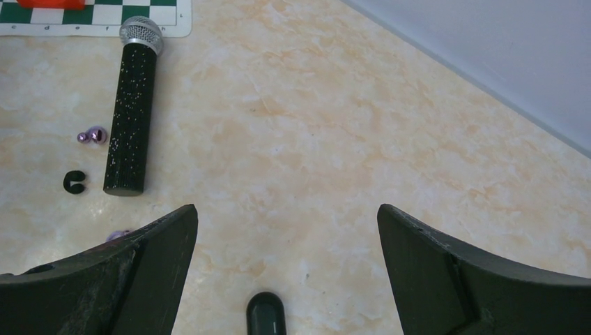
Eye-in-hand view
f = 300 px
Has point column 254, row 22 got more than 360 mm of space between it and the camera? Yes or no?
yes
Has point column 187, row 38 got more than 800 mm of space between it and the camera? Yes or no?
no
Has point column 215, row 274 got more than 200 mm of space between it and the camera? Yes or no?
yes
Has point column 298, row 84 got more than 800 mm of space between it and the camera? Yes or no?
no
Has point column 539, row 38 got more than 900 mm of space between it and the camera? Yes or no?
no
Has point column 447, row 69 got more than 670 mm of space between it and the camera? Yes or no?
no
